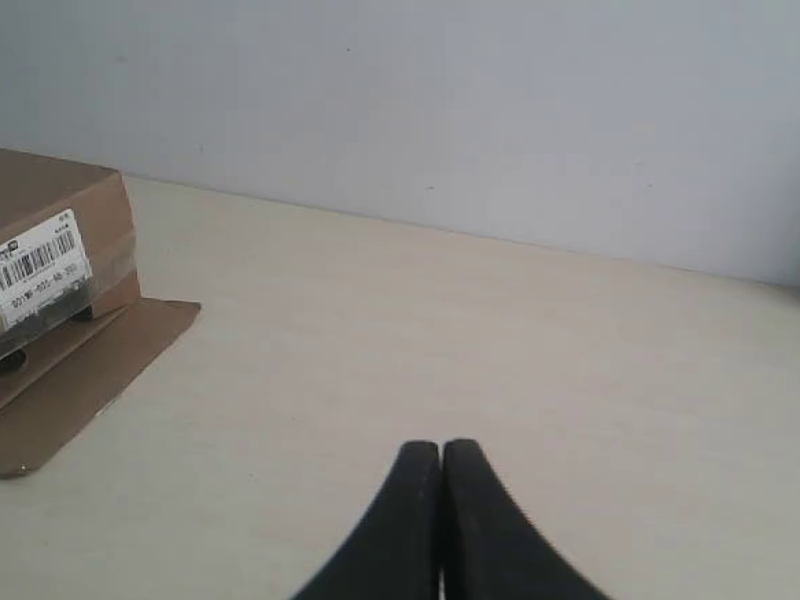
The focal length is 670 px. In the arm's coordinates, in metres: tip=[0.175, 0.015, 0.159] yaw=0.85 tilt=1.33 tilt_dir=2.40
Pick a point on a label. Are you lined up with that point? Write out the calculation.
Label: pixel (37, 269)
Where the gripper would land if it went straight down: below the picture
Gap right in the picture ≈ -0.208 m
Gap up in the picture ≈ 0.249 m
Picture right, in the arm's axes = (cos(yaw), sin(yaw)) = (cos(0.85), sin(0.85)) = (0.660, 0.751)
Picture up, in the arm's axes = (-sin(yaw), cos(yaw)) = (-0.751, 0.660)
Move = gap right × picture right + gap up × picture up = -0.208 × (0.660, 0.751) + 0.249 × (-0.751, 0.660) = (-0.324, 0.008) m
New position = tip + move = (0.175, 0.015) + (-0.324, 0.008) = (-0.149, 0.023) m
Length of the move = √((-0.324)² + 0.008²) = 0.324 m
Lined up (within 0.02 m)? 0.324 ≥ 0.02, so no
